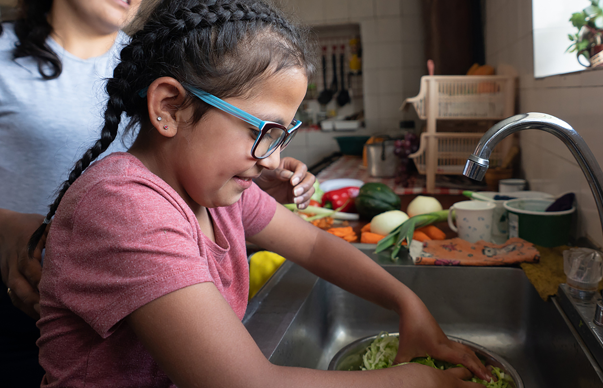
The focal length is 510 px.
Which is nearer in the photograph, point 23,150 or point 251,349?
point 251,349

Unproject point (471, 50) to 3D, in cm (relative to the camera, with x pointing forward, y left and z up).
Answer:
(393, -128, 109)

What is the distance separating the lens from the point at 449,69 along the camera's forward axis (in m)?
3.96

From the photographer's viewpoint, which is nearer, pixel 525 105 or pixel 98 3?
pixel 98 3

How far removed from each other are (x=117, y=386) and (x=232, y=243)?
0.28 metres

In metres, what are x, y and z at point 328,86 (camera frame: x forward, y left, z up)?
(5.03, -0.26, 1.07)

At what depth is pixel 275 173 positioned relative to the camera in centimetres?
117

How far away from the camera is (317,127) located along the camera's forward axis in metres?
4.89

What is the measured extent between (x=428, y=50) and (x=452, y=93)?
5.95 ft

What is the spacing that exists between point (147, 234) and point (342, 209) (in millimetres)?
1468

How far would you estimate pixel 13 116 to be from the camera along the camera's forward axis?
3.54 ft

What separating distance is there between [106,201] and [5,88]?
72 cm

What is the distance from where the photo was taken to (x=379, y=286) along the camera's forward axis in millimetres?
975

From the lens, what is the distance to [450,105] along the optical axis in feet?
8.20

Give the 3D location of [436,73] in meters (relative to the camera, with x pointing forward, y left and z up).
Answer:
(4.07, -1.06, 0.95)

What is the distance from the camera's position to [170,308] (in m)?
0.51

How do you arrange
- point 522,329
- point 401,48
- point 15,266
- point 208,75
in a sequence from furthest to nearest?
point 401,48 → point 522,329 → point 15,266 → point 208,75

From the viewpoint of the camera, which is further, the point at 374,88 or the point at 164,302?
the point at 374,88

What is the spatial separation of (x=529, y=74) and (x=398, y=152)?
85 centimetres

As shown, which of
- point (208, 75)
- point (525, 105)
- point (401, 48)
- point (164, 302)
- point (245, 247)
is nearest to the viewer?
point (164, 302)

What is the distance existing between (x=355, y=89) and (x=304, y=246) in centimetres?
416

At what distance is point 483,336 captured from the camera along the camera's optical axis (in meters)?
1.24

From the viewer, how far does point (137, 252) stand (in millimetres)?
523
